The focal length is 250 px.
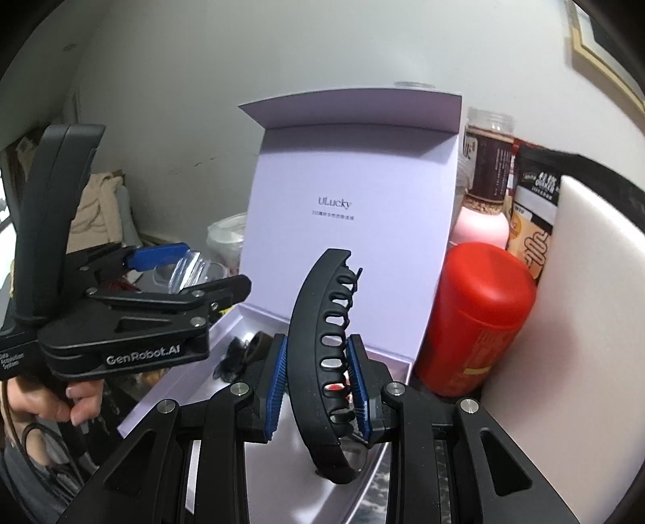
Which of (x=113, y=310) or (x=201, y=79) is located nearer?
(x=113, y=310)

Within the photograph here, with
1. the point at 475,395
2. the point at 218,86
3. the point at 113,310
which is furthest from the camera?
the point at 218,86

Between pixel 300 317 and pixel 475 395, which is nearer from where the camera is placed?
pixel 300 317

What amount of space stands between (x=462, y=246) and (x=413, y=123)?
12.6cm

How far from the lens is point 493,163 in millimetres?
193

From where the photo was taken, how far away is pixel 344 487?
16.8cm

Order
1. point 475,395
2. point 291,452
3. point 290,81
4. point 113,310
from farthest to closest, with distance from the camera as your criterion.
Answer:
point 290,81 → point 475,395 → point 291,452 → point 113,310

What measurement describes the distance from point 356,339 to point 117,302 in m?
0.117

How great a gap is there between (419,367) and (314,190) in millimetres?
227

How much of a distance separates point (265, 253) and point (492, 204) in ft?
0.884

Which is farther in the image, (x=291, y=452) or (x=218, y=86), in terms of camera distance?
(x=218, y=86)

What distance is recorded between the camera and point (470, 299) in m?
0.168

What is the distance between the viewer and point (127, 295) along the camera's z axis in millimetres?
95

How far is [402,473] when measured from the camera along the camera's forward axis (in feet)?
0.140

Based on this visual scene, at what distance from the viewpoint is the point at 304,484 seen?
0.173m

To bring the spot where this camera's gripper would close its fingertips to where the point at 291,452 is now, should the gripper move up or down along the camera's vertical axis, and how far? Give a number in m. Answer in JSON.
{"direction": "down", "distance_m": 0.140}

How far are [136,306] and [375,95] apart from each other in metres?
0.227

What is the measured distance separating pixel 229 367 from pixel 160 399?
93mm

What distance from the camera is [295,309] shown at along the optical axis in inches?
4.90

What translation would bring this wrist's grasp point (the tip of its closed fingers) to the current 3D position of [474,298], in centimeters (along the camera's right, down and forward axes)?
(12.0, -1.8, 3.6)

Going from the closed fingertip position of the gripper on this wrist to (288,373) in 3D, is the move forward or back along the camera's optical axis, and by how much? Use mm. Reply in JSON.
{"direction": "back", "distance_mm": 23}

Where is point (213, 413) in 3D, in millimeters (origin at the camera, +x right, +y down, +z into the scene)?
(-31, 42, 61)

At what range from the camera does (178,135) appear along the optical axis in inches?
21.08

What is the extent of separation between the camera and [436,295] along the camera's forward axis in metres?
0.206

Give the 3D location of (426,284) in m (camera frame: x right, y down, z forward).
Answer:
(0.097, 0.009, 0.208)

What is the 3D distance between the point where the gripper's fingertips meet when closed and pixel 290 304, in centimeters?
14.6

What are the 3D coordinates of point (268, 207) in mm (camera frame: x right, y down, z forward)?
(-57, -78, 274)
